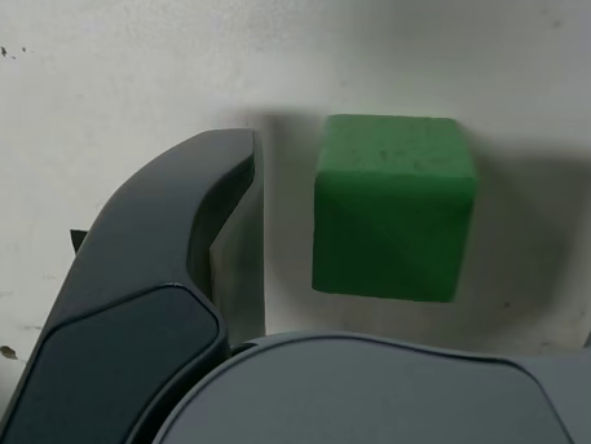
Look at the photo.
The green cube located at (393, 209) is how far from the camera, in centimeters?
12.0 centimetres

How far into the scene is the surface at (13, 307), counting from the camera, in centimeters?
21.8 centimetres

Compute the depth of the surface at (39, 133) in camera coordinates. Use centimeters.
16.8 centimetres

